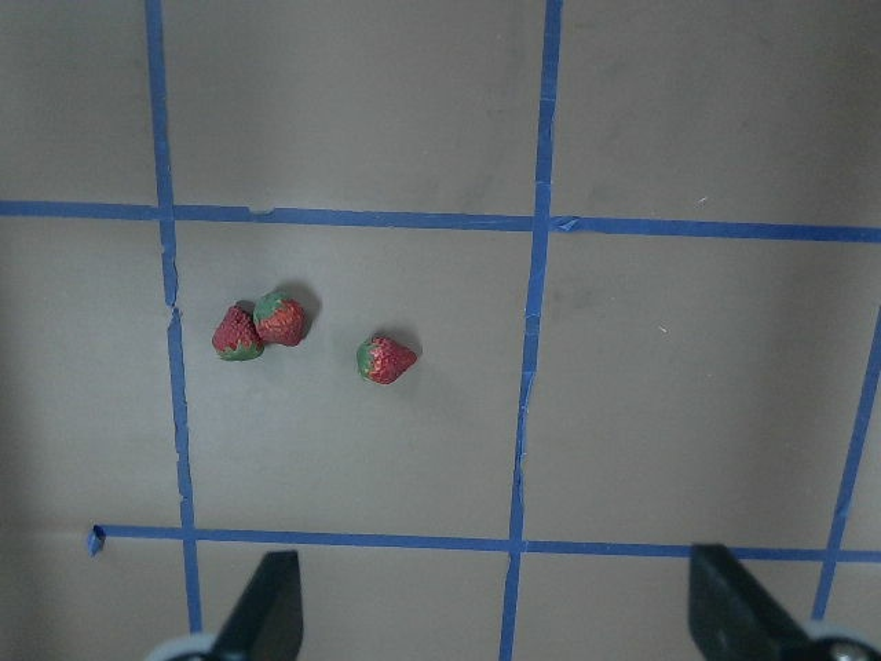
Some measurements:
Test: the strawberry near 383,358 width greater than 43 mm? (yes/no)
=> no
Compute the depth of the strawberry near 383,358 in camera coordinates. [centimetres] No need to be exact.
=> approx. 41 cm
